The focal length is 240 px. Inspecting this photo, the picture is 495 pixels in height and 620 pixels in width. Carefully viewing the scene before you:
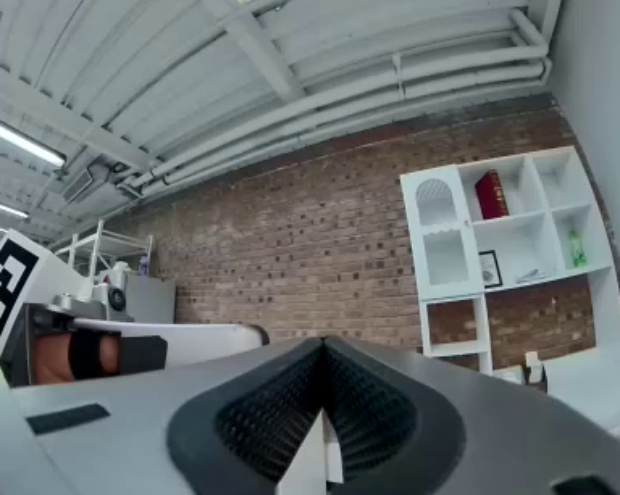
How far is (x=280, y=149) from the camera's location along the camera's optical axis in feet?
6.71

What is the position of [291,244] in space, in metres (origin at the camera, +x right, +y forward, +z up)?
(-0.138, 1.802, 0.023)

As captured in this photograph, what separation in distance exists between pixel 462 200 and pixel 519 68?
1.05 meters

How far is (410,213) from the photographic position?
114.7cm

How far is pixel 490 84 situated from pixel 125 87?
2834 millimetres

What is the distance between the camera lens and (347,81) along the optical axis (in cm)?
163.9

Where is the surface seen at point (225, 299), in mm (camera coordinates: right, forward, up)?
(-701, 1975, -432)

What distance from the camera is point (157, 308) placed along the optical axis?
78.07 inches

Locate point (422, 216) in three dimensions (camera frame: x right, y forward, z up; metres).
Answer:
(0.585, 1.182, 0.155)

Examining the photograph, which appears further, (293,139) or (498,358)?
(293,139)

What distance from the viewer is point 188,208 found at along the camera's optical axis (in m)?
2.46

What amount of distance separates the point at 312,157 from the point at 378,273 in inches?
42.26

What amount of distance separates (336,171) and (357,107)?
49.6 centimetres

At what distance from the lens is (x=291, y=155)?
199.7cm

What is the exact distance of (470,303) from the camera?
3.942 feet

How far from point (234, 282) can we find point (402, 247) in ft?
4.34

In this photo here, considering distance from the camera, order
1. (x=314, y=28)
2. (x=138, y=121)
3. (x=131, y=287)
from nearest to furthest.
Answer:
(x=314, y=28) → (x=131, y=287) → (x=138, y=121)

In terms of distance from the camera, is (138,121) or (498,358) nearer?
(498,358)

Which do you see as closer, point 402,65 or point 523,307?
point 523,307

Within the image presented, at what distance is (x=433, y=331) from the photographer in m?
1.26

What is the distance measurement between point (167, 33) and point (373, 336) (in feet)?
7.89

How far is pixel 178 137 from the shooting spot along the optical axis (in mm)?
2260

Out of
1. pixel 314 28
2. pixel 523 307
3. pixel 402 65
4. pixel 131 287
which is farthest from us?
pixel 131 287
